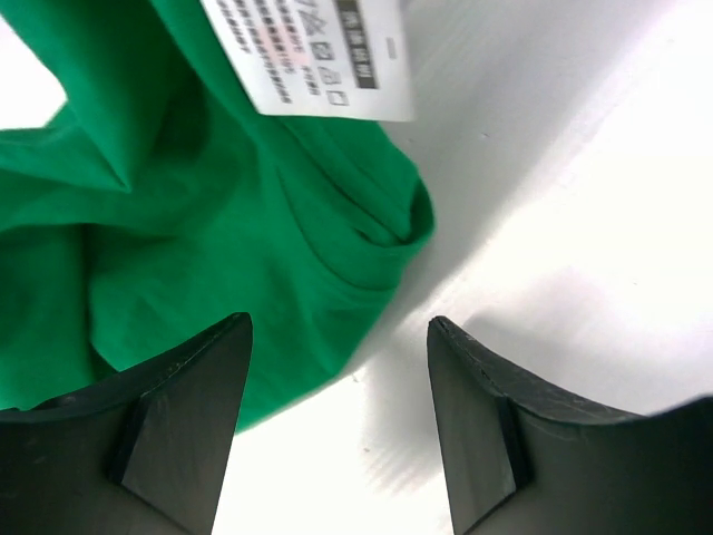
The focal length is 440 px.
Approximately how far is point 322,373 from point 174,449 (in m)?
0.088

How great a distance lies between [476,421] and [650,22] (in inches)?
5.95

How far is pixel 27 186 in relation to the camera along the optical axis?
0.463 ft

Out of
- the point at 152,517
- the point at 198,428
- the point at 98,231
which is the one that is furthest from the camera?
the point at 98,231

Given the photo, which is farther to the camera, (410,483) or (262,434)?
(262,434)

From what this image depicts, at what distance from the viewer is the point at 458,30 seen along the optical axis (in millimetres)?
171

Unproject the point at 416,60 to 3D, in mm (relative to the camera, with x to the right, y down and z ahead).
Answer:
(26, -88, 177)

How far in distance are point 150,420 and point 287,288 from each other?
0.097m

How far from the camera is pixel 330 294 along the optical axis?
15.6cm

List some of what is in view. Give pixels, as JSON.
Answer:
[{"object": "white care label", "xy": [313, 57]}]

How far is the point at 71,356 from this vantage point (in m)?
0.163

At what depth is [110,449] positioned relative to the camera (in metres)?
0.066

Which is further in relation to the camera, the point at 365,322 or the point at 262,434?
the point at 262,434

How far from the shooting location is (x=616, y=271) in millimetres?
146

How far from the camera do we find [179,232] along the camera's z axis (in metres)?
0.180

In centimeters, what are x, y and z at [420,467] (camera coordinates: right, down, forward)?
(2.6, 7.4, 16.6)

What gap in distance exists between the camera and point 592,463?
50 mm

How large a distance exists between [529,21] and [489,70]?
0.022 m
